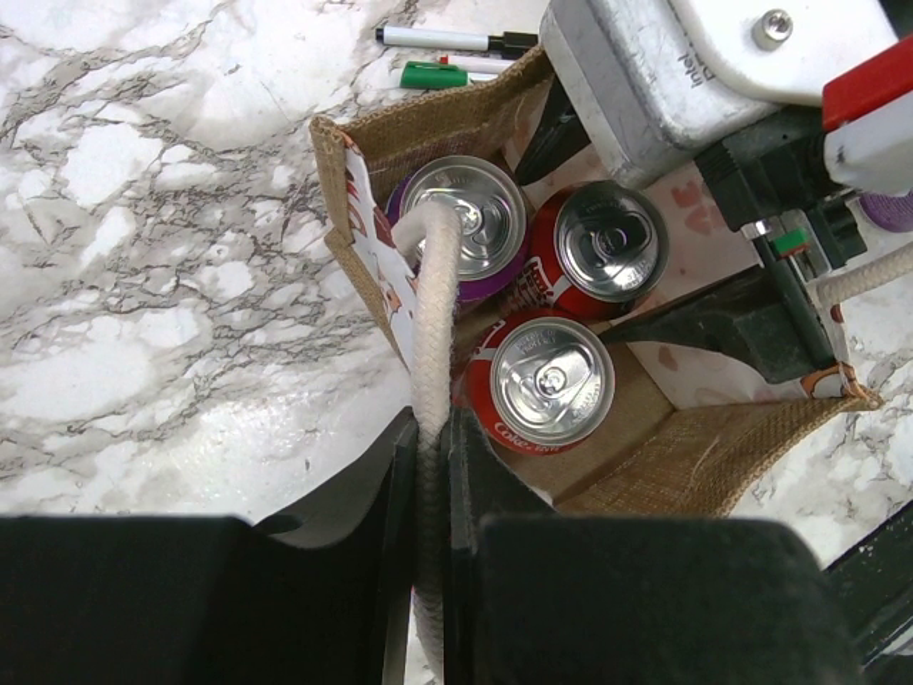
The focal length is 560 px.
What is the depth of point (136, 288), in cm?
31.9
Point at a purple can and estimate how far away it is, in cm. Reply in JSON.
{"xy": [487, 200], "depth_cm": 23.6}
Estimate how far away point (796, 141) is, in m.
0.136
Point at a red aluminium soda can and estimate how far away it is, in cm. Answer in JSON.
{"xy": [597, 257], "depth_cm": 24.1}
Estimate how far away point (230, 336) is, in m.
0.325
